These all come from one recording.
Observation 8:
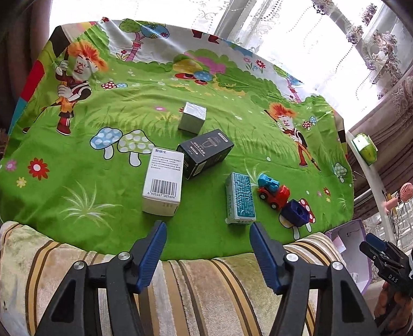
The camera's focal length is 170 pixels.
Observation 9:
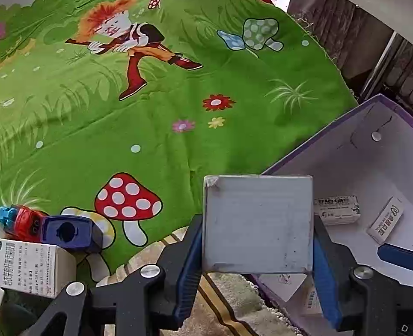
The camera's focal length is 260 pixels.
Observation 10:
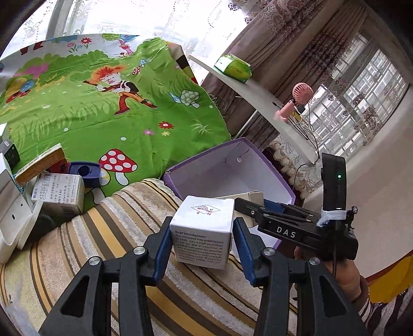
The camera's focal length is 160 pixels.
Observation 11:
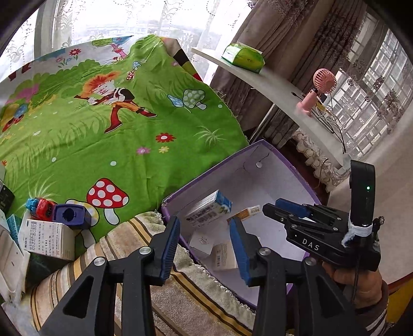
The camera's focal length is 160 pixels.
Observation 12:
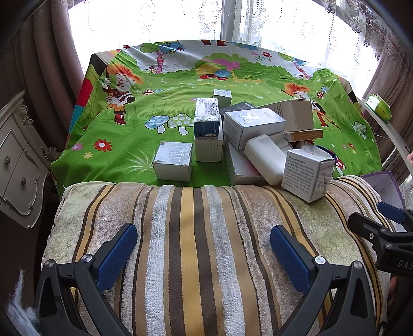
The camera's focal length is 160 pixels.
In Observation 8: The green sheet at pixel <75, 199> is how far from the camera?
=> 15.0 cm
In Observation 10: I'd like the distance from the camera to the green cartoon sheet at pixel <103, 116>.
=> 26.4 cm
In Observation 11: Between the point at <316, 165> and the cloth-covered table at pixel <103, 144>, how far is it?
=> 169.9 cm
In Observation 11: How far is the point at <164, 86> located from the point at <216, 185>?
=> 28.2 cm
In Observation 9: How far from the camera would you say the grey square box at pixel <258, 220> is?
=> 9.8 cm
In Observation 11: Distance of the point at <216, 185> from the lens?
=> 38.8 cm
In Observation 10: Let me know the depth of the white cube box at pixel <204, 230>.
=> 9.6 cm
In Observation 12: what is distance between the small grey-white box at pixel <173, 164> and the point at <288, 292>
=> 16.9 cm
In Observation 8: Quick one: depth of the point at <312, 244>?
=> 20.3 cm
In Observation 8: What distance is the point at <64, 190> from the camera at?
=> 14.5 cm
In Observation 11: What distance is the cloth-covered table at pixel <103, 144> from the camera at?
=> 23.4 cm
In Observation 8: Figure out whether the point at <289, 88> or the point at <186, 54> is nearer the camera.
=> the point at <186, 54>
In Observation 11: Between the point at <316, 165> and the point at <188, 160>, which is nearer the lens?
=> the point at <188, 160>
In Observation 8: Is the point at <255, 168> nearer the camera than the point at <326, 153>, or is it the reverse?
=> the point at <255, 168>
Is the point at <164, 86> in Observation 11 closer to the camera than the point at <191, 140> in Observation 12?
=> no
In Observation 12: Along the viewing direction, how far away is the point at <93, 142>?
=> 22.1 cm
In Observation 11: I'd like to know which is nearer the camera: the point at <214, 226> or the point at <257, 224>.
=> the point at <214, 226>
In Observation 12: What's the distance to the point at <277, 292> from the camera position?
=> 6.9 cm
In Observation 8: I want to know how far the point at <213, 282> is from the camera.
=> 11.9 cm
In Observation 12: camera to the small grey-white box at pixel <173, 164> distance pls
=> 18.4 cm
